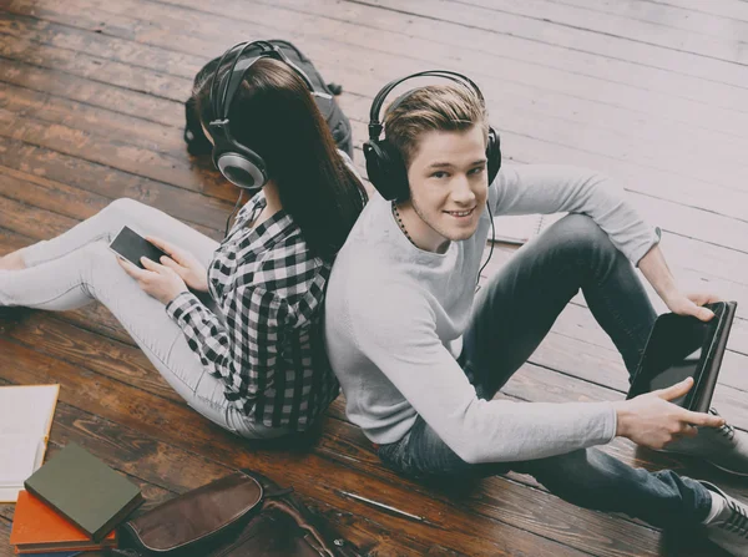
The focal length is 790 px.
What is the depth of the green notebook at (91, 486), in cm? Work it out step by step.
Edge pixels: (46, 461), (123, 520)
Real span ≈ 20.5 cm
Apparent span = √((123 - 46)² + (520 - 461)²) = 97 px
Depth = focal length · real span / apparent span = 790 · 20.5 / 97 = 167.0 cm
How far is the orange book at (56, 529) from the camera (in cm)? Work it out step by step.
Edge pixels: (10, 534), (115, 531)
Real span ≈ 22.0 cm
Apparent span = √((115 - 10)² + (534 - 531)²) = 105 px
Depth = focal length · real span / apparent span = 790 · 22.0 / 105 = 165.5 cm
